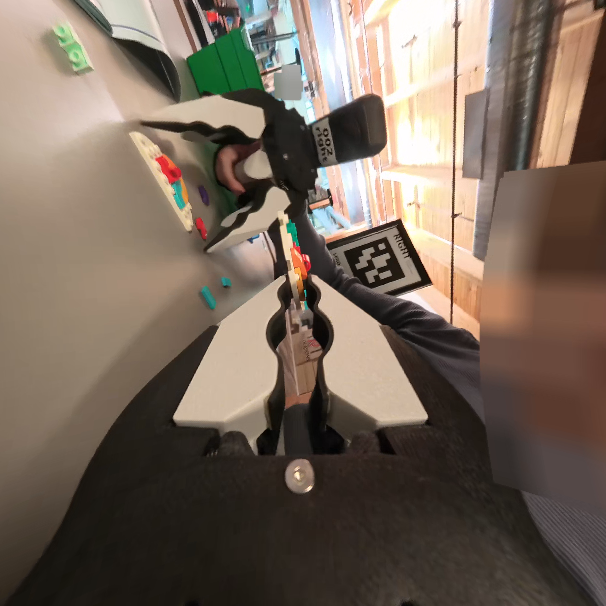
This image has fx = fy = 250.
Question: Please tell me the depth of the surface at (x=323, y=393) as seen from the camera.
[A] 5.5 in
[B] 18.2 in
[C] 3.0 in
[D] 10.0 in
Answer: [C]

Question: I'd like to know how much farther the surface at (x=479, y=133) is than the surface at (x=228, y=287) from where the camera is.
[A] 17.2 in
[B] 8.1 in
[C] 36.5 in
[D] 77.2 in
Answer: [D]

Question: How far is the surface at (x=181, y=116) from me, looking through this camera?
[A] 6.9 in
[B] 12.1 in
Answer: [A]

